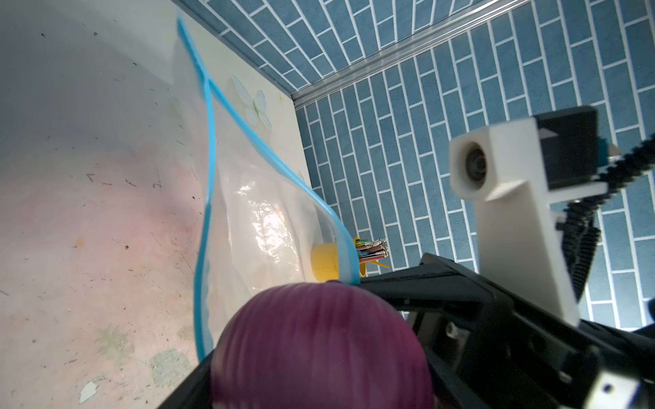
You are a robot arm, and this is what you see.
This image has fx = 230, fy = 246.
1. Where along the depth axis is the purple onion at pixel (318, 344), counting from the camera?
Approx. 6.3 centimeters
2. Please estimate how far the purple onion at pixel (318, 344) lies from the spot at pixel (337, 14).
Approx. 57.3 centimeters
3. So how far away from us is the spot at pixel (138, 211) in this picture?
Approx. 23.1 centimeters
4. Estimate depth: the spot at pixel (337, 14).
Approx. 45.5 centimeters
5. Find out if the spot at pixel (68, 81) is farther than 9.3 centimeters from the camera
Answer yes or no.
Yes
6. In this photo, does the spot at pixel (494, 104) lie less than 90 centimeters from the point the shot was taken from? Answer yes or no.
Yes
